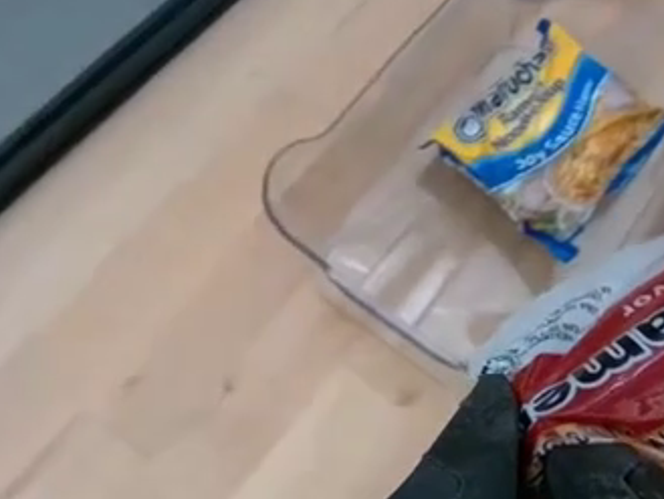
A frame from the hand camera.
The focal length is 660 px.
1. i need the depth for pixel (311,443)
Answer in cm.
About 35.5 centimeters.
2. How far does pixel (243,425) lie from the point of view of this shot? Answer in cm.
36.1 centimeters.
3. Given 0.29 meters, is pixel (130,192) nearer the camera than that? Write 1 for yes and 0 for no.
0
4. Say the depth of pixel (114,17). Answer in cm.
I'd estimate 148.6 centimeters.
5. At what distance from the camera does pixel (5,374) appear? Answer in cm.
Depth: 37.9 centimeters.
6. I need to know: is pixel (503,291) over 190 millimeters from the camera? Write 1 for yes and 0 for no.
1
